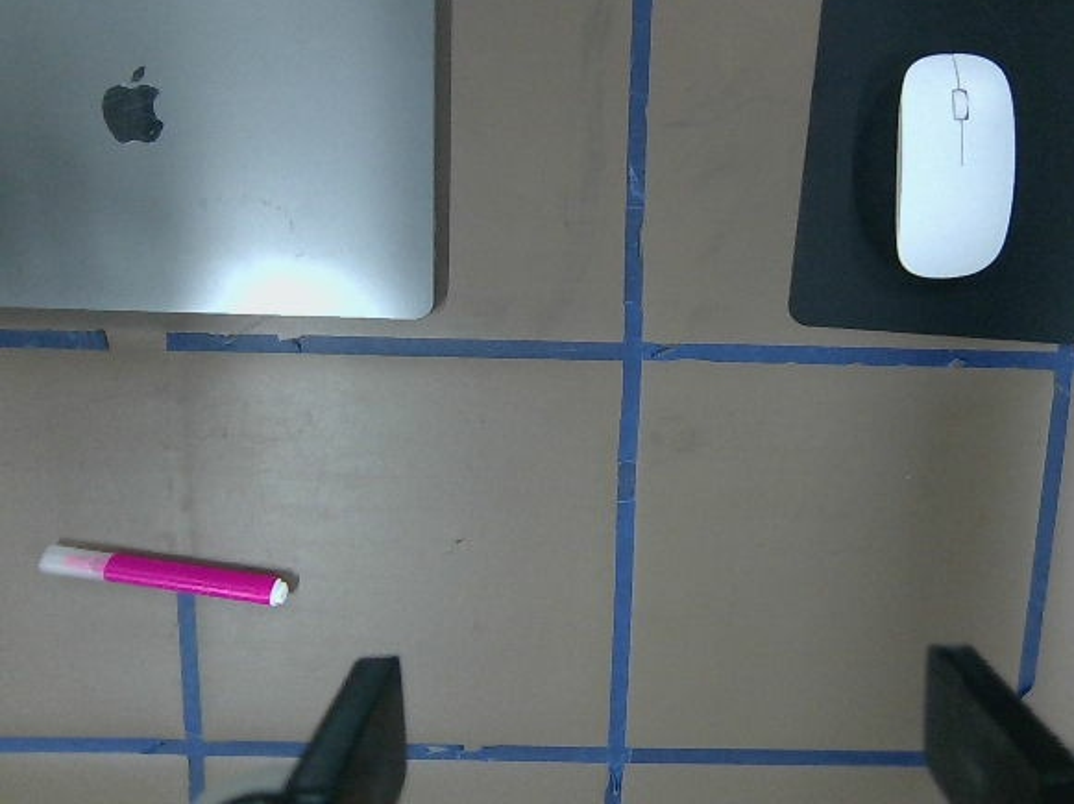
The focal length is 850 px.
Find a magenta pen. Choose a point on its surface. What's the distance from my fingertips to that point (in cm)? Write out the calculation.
Where the fingertips would meet: pixel (660, 675), depth ≈ 16.0 cm
Magenta pen: pixel (165, 570), depth ≈ 47.1 cm
Forward = object depth − fingertip depth = 47.1 − 16.0 = 31.1 cm
Right of the fingertips ≈ -25.2 cm
Down from the fingertips ≈ 5.9 cm
Straight-line distance = √(forward² + right² + down²) = √(31.1² + (-25.2)² + 5.9²) = 40.5 cm
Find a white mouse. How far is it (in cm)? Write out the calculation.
Pixel: (956, 165)
Edge pixels: (953, 278), (959, 55)
Size in the image = √((959 − 953)² + (278 − 55)²) = 223 px
Real size ≈ 11.2 cm
Depth = focal length × real size / size in the image = 850 × 11.2 / 223 = 42.7 cm
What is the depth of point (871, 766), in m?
0.508
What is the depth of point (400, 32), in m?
0.431
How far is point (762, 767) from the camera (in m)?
0.507
